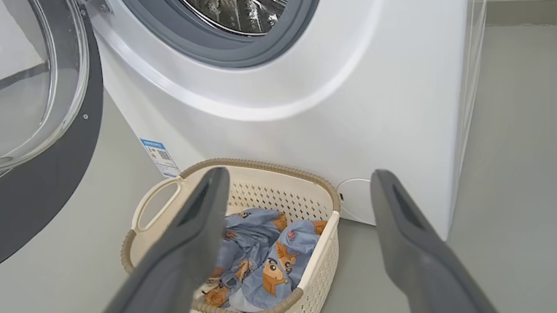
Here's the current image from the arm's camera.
Q: Which is closest to the camera between pixel x=353, y=16 and pixel x=178, y=121?
a: pixel x=353, y=16
b: pixel x=178, y=121
A: a
Q: How far off is pixel x=552, y=301 from the basket at x=259, y=169?
a: 74.6 cm
b: 133.2 cm
c: 238.0 cm
d: 41.8 cm
A: d
Q: Depth reading at the basket at x=259, y=169?
a: 57.7 cm
b: 29.4 cm
A: a
Q: I'd like the distance from the camera to pixel x=528, y=175.
a: 58.1 cm
b: 26.7 cm
A: a
Q: From where this photo was taken, how far away is pixel x=87, y=219?
a: 750.4 cm
b: 165.4 cm
c: 77.7 cm
d: 352.3 cm
A: c
Q: Which has more distance from the camera: pixel x=261, y=176 or pixel x=552, y=301?
a: pixel x=261, y=176
b: pixel x=552, y=301
A: a
